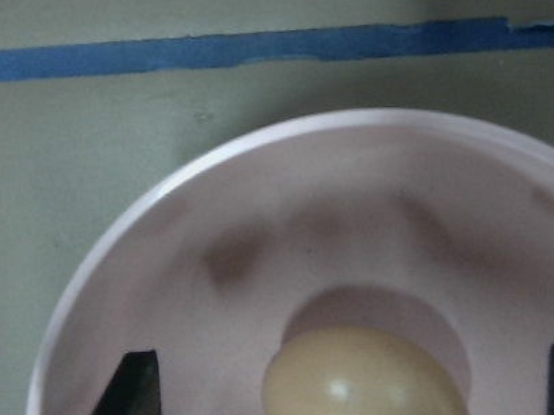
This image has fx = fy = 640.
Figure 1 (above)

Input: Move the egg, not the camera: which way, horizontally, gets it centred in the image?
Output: left
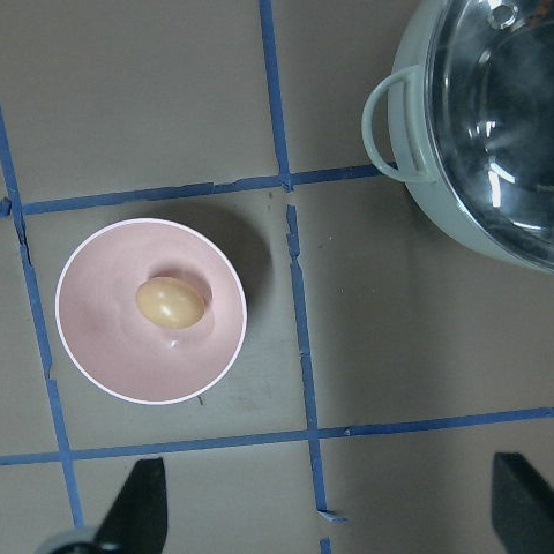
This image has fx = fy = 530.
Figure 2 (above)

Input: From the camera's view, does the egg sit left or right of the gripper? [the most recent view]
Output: left
